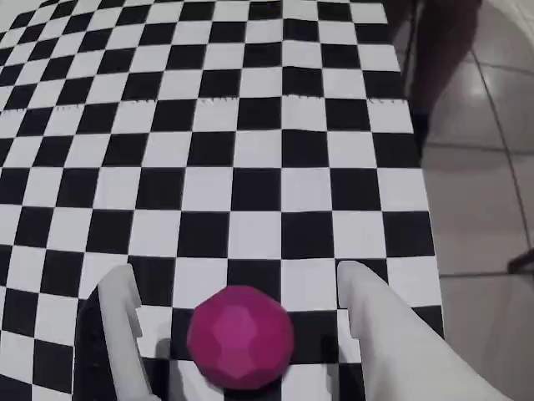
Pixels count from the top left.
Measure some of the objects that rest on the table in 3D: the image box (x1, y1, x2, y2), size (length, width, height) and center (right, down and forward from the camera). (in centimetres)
1. magenta faceted ball: [187, 286, 294, 389], [3.1, 3.0, 3.3], [-0.8, 4.6, 13.9] cm

